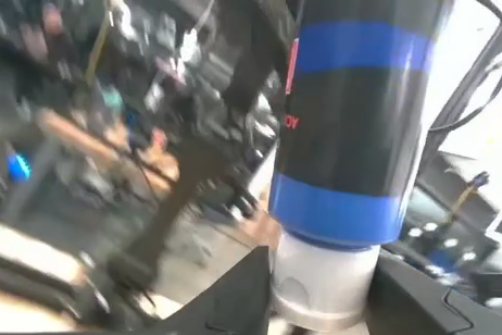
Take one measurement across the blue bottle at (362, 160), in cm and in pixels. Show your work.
Real size ≈ 3.3 cm
Endpoints: (279, 144), (417, 172)
Size in the image = √((417 - 279)² + (172 - 144)²) = 141 px
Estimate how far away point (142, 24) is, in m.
3.924
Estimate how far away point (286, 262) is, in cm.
8.8
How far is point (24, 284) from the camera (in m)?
0.584
